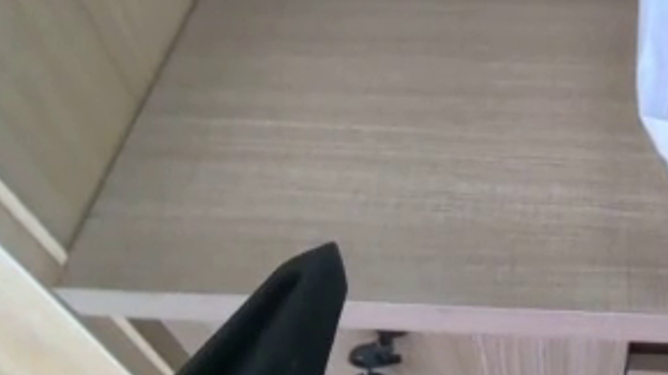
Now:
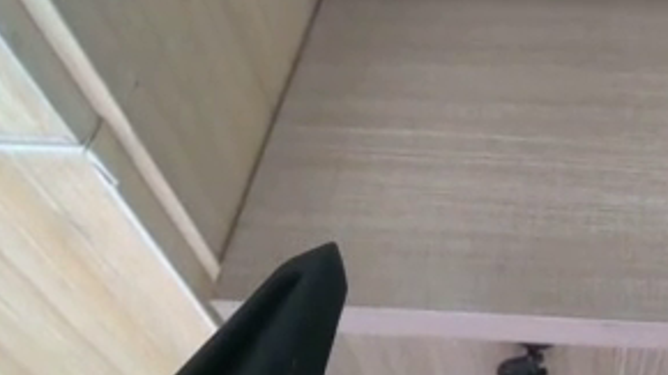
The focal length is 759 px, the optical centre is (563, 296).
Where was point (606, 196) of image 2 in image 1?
[459, 184]
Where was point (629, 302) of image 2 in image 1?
[468, 288]
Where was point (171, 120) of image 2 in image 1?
out of view
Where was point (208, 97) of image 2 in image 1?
[47, 88]
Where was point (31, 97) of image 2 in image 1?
out of view
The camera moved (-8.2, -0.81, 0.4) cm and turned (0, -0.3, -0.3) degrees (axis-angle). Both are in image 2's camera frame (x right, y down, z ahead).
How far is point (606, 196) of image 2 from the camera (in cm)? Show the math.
In image 1: (459, 184)
Lens distortion: small
Corrected for the turn = (459, 184) rotated by (0, 0.3, 0.3) degrees = (464, 184)
Disparity in x = 464 - 606 = -142 px
Pixels from centre = 464 - 563 = -99 px
Depth = (focal length · move right - pixels from centre · move ahead) / disparity = (759 · (-8.2) - (-99) · 0.4) / (-142) = (-6223.8 - (-39.6)) / (-142) = -6184.2 / (-142) = 43.6 cm
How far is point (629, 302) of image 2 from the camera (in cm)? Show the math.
In image 1: (468, 288)
Lens distortion: small
Corrected for the turn = (468, 288) rotated by (0, 0.3, 0.3) degrees = (472, 288)
Disparity in x = 472 - 629 = -157 px
Pixels from centre = 472 - 563 = -91 px
Depth = (focal length · move right - pixels from centre · move ahead) / disparity = (759 · (-8.2) - (-91) · 0.4) / (-157) = (-6223.8 - (-36.4)) / (-157) = -6187.4 / (-157) = 39.4 cm
